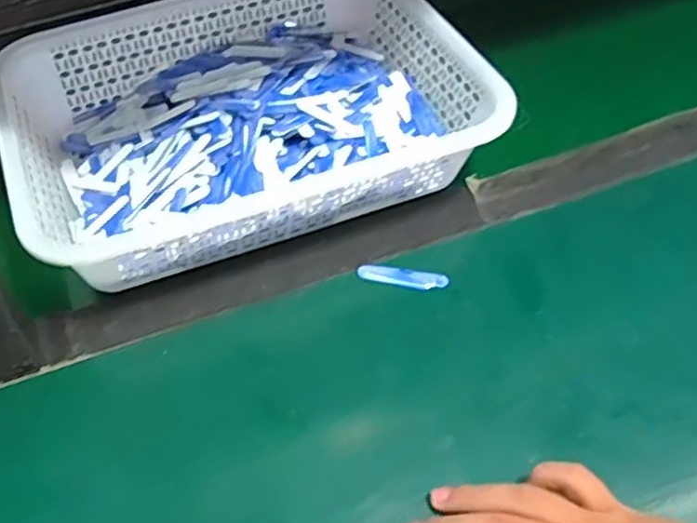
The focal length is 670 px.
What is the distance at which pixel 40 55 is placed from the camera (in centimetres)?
55.2

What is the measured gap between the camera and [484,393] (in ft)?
1.472

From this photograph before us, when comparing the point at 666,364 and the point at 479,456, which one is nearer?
the point at 479,456

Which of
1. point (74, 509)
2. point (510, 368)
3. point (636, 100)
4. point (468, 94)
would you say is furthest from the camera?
point (636, 100)

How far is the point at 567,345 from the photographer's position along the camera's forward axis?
1.557ft

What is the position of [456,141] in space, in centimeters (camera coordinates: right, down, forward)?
(7.6, -8.8, 51.7)

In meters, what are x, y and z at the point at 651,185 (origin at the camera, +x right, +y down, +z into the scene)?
(0.225, -0.057, 0.554)

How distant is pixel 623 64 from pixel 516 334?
369mm

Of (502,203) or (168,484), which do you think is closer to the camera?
(168,484)

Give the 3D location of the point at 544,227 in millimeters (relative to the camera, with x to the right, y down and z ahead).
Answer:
(140, -24, 524)

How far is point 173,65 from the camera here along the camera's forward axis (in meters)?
0.603

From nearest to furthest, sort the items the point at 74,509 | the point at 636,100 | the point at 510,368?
the point at 74,509 → the point at 510,368 → the point at 636,100

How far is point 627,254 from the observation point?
51.5cm

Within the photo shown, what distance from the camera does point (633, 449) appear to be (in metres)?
0.439

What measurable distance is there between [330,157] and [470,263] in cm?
13.2

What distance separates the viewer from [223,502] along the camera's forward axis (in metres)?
0.388

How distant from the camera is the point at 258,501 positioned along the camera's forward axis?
39.0 centimetres

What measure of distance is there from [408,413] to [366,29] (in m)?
0.376

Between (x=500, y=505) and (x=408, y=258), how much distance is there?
19.4 centimetres

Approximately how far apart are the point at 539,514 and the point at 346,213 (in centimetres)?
24.5

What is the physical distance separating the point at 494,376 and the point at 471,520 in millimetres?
114

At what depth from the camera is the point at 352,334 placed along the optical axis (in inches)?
17.87

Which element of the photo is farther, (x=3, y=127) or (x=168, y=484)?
(x=3, y=127)
